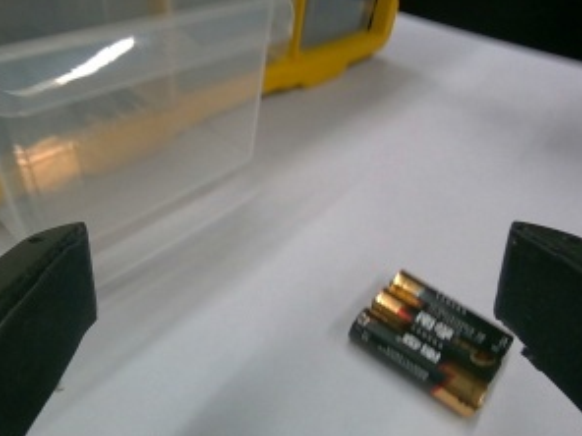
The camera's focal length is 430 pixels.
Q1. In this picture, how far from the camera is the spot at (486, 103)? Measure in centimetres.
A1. 36.3cm

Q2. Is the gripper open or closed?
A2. Open

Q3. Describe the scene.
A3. A few black and copper-coloured cylindrical batteries lie side by side on a pale, smooth surface. A clear plastic container stands at the upper left, with a yellow-framed object behind it. Dark gripper fingers show at the left and right edges.

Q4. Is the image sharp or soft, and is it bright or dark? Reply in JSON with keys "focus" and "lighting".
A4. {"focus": "soft", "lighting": "bright"}

